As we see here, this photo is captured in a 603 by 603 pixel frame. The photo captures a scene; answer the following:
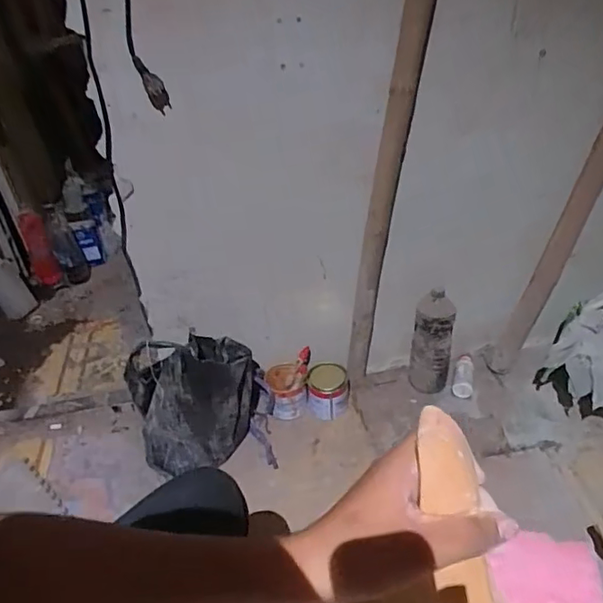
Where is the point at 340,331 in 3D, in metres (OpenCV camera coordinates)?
(0.100, 0.077, 1.379)

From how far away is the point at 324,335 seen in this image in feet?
4.55

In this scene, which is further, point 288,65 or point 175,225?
point 175,225

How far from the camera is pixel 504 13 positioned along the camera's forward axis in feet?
3.45

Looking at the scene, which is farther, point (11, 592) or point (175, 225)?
point (175, 225)

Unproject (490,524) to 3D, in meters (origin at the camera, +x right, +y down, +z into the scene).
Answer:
(0.109, 0.128, 0.310)

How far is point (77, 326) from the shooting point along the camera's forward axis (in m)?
1.75

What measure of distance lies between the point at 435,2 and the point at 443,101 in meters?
0.25

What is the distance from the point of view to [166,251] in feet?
4.05

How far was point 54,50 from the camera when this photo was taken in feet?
7.20

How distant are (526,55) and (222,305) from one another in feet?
2.86

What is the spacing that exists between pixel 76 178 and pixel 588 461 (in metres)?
2.03

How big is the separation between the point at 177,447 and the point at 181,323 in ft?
0.97

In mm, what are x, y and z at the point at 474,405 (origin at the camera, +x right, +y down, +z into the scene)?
(447, 268, 1396)

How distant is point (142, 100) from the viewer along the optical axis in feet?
3.31

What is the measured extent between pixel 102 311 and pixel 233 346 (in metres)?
0.74

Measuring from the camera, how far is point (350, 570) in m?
0.31

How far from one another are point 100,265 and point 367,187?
1235 mm

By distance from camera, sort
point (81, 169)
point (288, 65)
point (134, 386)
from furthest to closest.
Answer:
1. point (81, 169)
2. point (134, 386)
3. point (288, 65)

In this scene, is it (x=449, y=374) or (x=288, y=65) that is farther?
(x=449, y=374)

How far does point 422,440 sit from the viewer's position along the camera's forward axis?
0.32 metres

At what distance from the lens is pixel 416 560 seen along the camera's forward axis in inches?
11.92

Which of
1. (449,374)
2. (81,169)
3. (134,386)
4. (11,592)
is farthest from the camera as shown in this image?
(81,169)
